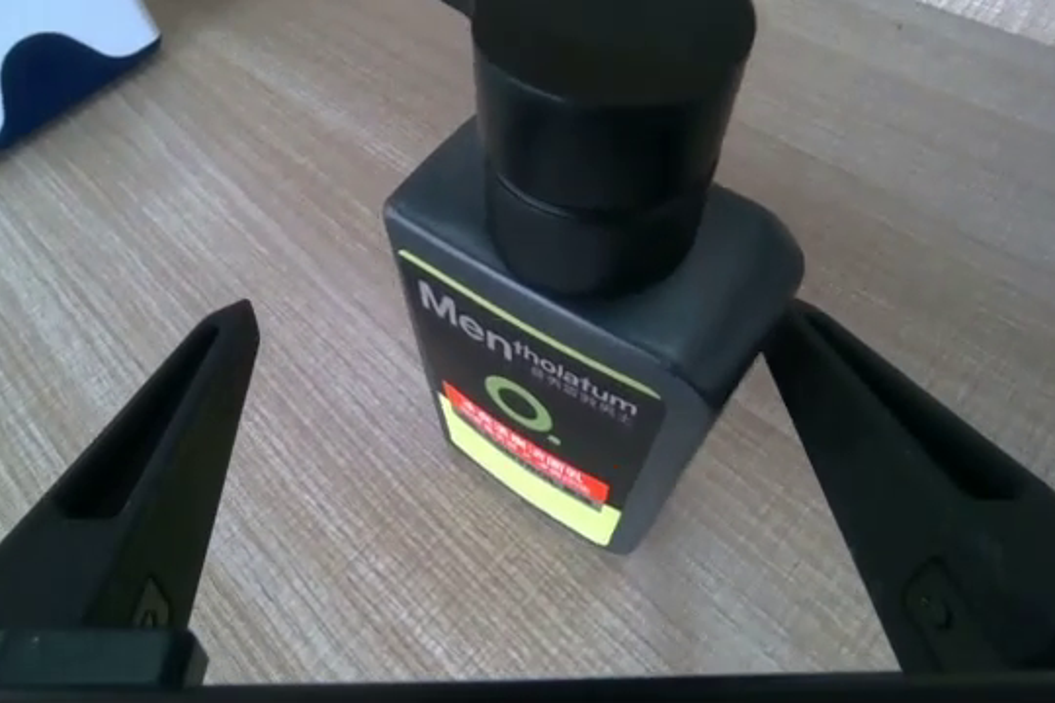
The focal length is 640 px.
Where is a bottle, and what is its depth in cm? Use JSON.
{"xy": [602, 274], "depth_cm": 9.1}
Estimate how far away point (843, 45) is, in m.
0.288
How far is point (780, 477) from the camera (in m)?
0.180
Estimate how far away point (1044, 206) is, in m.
0.231
